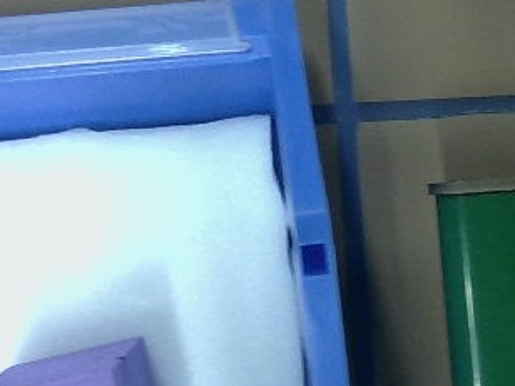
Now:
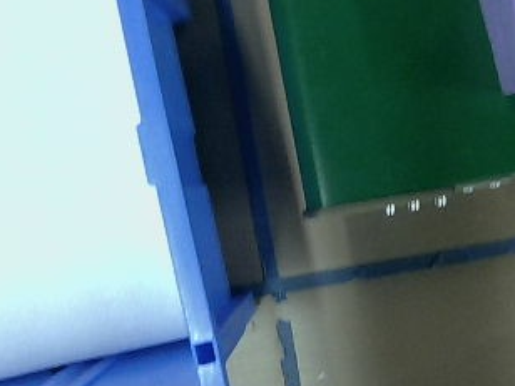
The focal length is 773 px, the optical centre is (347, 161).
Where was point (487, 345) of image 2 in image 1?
out of view
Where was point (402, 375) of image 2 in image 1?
out of view
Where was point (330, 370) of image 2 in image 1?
out of view
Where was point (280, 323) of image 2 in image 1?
out of view
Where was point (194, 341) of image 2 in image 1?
out of view
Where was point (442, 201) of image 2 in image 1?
out of view
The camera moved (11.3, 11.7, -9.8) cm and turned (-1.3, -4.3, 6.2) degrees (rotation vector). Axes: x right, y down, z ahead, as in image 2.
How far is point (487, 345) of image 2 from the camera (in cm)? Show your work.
Same point in image 1: out of view, so can't triangulate
Depth by eye ≈ 48.5 cm
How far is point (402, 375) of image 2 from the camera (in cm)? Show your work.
Same point in image 1: out of view, so can't triangulate
Depth by eye ≈ 48.6 cm
